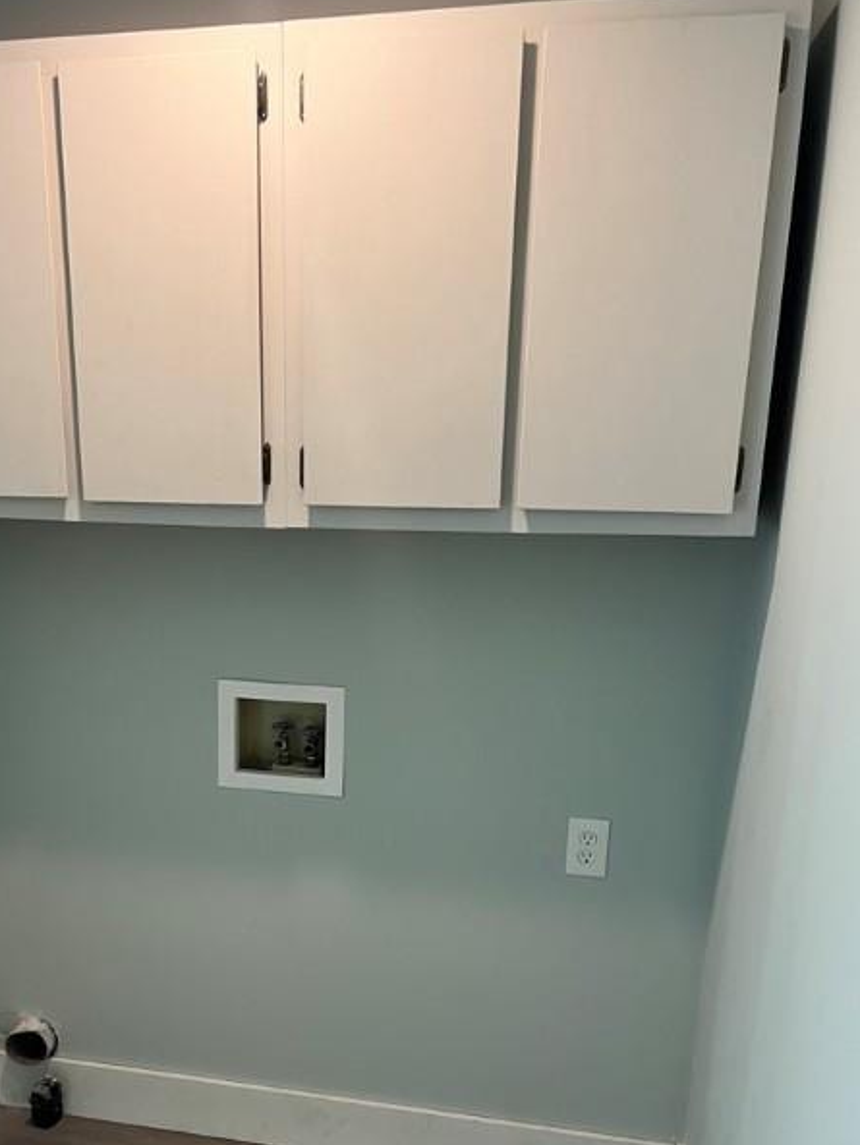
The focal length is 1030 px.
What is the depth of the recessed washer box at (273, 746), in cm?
209.0
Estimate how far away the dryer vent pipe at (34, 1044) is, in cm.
232.2
